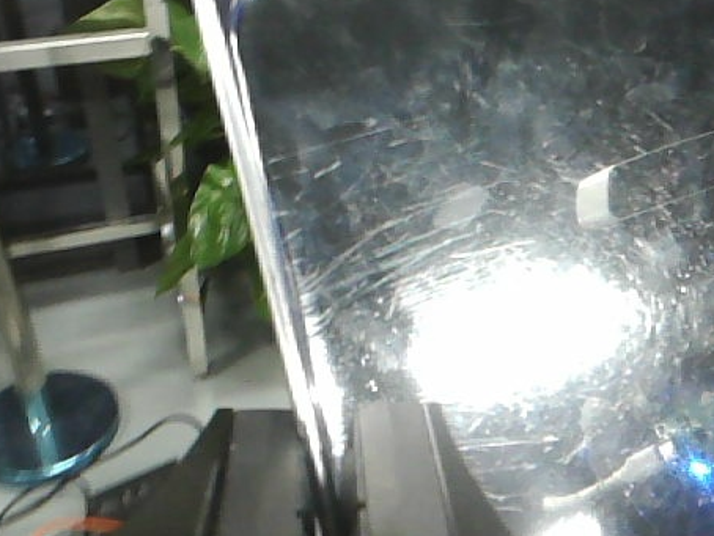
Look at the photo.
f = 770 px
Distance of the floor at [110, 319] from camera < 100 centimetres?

no

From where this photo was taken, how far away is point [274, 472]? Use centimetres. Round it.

About 10 centimetres from the camera.

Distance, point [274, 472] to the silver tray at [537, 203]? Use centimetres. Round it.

approx 10 centimetres

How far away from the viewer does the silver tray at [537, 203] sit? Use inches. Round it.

It's 7 inches away.

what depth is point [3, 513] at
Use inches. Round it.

Point [3, 513] sits about 51 inches away.

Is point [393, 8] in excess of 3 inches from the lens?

yes

